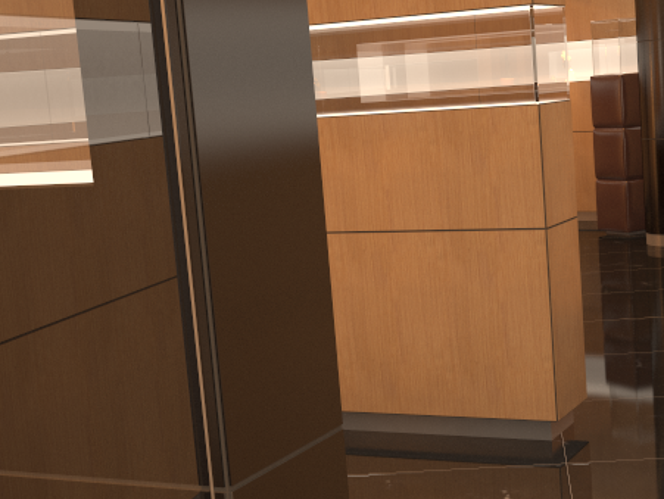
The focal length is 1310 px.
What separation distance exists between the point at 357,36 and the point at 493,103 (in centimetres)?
70

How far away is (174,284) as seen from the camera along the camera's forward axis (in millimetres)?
2085

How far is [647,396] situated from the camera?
6168 millimetres

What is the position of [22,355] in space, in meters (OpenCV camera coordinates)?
(-0.38, 0.13, 1.67)

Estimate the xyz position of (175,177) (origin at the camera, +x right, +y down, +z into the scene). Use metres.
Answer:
(-0.25, -0.11, 2.11)

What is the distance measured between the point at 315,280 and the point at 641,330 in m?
5.62

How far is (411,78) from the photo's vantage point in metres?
5.59

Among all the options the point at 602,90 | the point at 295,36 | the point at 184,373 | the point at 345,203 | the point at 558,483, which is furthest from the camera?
the point at 602,90

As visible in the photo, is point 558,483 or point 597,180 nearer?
point 558,483

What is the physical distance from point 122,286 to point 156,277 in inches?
4.4

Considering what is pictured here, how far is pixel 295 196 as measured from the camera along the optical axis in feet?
7.82

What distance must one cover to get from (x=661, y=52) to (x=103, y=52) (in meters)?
9.65

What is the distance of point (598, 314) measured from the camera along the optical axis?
8344 mm

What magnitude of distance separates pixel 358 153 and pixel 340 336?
839 millimetres

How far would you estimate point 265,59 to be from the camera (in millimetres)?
2300

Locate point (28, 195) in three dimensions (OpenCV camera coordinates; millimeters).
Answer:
(-383, -69, 1698)

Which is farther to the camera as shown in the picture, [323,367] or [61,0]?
[323,367]

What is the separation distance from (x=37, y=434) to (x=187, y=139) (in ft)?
2.00

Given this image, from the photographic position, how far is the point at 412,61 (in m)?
5.58

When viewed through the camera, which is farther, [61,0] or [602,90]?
[602,90]

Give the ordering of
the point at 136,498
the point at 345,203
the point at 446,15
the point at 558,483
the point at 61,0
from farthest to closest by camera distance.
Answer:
1. the point at 345,203
2. the point at 446,15
3. the point at 558,483
4. the point at 136,498
5. the point at 61,0

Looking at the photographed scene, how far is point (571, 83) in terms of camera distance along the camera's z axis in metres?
13.3

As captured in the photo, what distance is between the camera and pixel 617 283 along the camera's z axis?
947 cm
